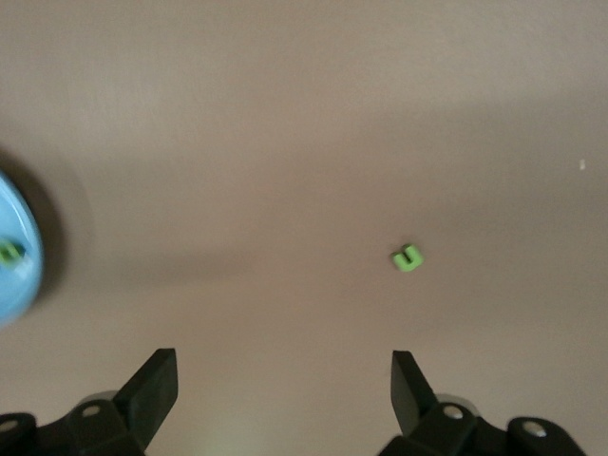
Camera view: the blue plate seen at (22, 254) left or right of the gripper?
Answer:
The answer is left.
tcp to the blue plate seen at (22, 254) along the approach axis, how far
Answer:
20.1 centimetres in the pointing direction.
